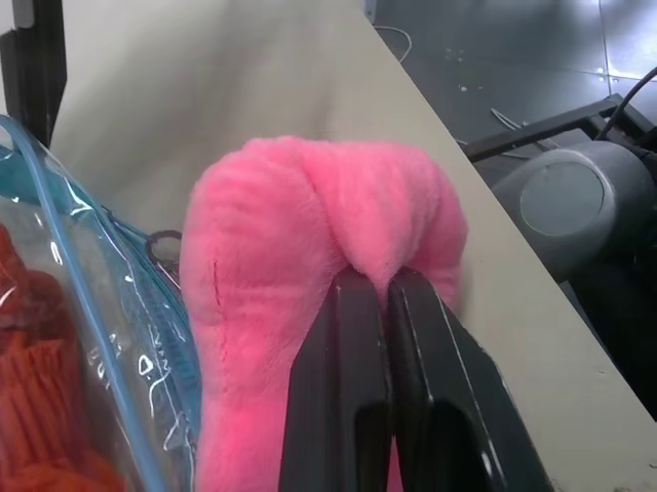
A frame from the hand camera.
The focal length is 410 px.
Question: Tell me the distance between the pink heart seen at (317, 216) and the spot at (29, 270).
Answer: 0.124m

Question: The spot at (573, 341) is how far from the spot at (492, 219)?
Answer: 0.057m

Question: Which of the two, the spot at (614, 413) or the pink heart seen at (317, 216), is further from the camera?
Answer: The spot at (614, 413)

Question: between the spot at (581, 150) and the spot at (573, 341) which is further from camera
Answer: The spot at (581, 150)

